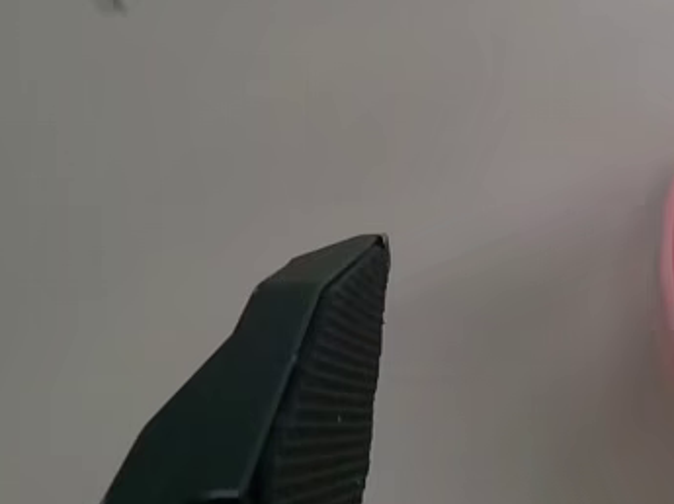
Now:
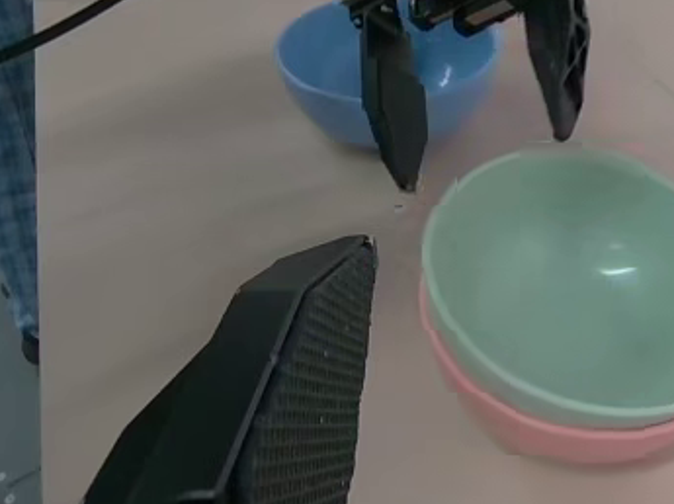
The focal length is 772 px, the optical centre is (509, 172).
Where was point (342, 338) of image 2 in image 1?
on the gripper
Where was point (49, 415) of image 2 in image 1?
out of view
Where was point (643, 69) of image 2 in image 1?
out of view
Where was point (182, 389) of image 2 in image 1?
on the gripper
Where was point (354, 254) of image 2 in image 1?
on the gripper
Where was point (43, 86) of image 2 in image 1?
out of view
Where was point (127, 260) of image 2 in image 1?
out of view
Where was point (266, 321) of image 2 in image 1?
on the gripper
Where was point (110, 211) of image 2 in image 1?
out of view
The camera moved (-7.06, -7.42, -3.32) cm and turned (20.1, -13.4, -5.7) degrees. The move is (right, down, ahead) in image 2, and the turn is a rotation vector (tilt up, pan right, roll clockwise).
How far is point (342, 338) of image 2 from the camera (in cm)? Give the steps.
Match in image 1: it moves with the camera, so can't triangulate
Depth ≈ 8.7 cm
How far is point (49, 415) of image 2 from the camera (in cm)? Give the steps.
Match in image 1: out of view, so can't triangulate
Depth ≈ 31.0 cm
